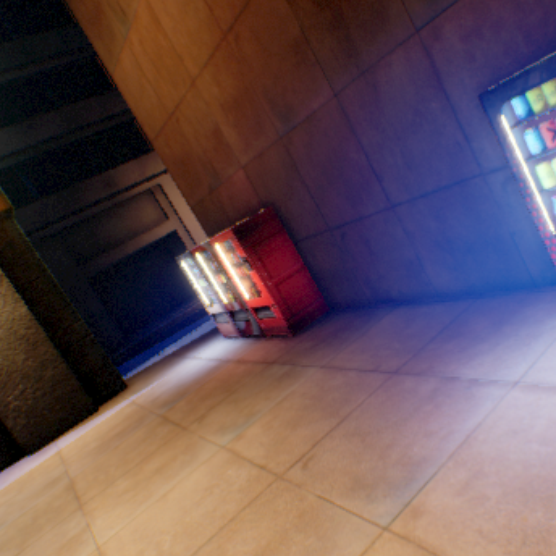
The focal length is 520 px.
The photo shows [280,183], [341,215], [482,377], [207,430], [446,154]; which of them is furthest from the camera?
[280,183]

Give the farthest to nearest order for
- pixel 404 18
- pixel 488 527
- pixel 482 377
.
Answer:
pixel 404 18, pixel 482 377, pixel 488 527

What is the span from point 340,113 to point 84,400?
8485 mm

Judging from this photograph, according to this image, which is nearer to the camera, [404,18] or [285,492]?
[285,492]

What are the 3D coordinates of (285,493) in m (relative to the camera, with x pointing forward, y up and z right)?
(4.18, -1.75, 0.08)

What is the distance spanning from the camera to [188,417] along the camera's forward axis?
24.9 ft

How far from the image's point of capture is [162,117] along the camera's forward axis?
10285mm

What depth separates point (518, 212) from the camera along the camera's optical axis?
4860mm

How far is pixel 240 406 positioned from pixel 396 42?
15.3 ft

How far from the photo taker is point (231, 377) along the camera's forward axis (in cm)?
832

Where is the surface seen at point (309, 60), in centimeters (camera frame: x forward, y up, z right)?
(617, 257, 41)

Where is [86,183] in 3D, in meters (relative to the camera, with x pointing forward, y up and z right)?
(23.03, 3.95, -7.89)

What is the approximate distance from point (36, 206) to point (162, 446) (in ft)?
58.7

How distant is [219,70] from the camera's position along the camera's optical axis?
7854 millimetres

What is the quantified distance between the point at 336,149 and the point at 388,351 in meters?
2.67

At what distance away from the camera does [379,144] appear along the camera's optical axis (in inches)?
234

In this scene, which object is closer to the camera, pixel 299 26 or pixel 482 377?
pixel 482 377

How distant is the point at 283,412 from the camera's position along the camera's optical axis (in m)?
5.78

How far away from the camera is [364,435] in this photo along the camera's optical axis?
432 centimetres

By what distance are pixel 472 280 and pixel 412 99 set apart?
215 cm

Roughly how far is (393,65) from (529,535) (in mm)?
4420

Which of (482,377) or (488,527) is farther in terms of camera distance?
(482,377)

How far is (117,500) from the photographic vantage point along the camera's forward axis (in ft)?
20.1
